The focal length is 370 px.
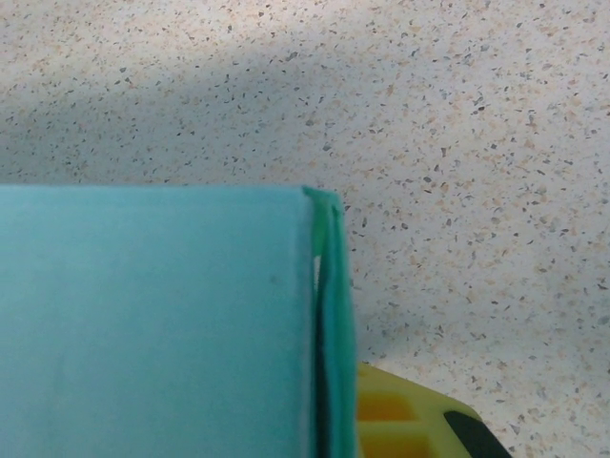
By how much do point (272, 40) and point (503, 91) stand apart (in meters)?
0.126

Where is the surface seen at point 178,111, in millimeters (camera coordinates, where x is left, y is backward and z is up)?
(73, -212, 69)

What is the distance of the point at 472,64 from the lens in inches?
7.14

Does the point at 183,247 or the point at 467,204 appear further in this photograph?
the point at 467,204

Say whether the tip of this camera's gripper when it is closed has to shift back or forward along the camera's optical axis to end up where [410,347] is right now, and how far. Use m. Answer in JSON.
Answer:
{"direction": "forward", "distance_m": 0.061}

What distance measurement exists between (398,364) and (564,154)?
0.116 meters

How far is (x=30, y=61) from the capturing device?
250 mm

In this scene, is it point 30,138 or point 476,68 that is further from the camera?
point 30,138

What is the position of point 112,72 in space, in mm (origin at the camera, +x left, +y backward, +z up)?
(121, -232, 101)

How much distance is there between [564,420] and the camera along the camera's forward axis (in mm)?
136

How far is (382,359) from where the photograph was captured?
15.5 cm

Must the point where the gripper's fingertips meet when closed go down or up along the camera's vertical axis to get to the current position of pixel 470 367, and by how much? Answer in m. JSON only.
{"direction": "down", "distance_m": 0.019}

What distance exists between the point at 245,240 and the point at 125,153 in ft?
0.607

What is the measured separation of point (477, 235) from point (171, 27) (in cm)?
21.7

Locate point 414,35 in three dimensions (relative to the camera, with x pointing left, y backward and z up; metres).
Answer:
(-0.056, -0.192, 0.102)

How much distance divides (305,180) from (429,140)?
6.2cm

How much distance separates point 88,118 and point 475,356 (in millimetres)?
246

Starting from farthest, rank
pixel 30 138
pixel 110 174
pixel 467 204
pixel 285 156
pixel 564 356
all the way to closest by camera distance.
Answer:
pixel 30 138 > pixel 110 174 > pixel 285 156 > pixel 467 204 > pixel 564 356

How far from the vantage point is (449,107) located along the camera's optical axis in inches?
7.01

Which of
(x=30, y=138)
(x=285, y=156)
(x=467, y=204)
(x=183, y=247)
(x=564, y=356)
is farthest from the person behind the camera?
(x=30, y=138)

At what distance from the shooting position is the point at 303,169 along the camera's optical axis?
0.610 feet

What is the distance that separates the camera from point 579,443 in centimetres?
13.4

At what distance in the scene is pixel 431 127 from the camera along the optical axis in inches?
6.98

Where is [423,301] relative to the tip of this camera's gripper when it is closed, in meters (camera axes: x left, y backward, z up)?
(-0.048, -0.065, 0.006)

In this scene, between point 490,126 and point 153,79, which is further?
point 153,79

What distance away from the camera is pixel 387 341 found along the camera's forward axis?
157 millimetres

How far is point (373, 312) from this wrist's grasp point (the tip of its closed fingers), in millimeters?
73
